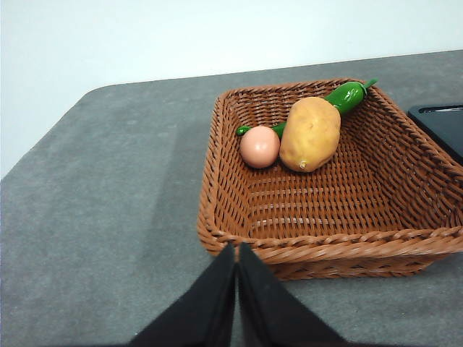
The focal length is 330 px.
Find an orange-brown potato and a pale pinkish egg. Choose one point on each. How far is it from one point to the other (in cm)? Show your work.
Orange-brown potato: at (310, 133), depth ≈ 31.1 cm
Pale pinkish egg: at (260, 147), depth ≈ 33.7 cm
Gap across the image ≈ 4.7 cm
Depth gap = 33.7 - 31.1 = 2.6 cm
Total distance = √(gap across the image² + depth gap²) = √(4.7² + 2.6²) = 5.4 cm
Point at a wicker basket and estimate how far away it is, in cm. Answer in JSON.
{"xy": [231, 210], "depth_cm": 27.1}
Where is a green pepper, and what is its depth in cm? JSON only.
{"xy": [346, 96], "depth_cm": 38.9}
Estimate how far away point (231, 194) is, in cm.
28.5
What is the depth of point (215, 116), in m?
0.373
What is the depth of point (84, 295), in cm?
25.7
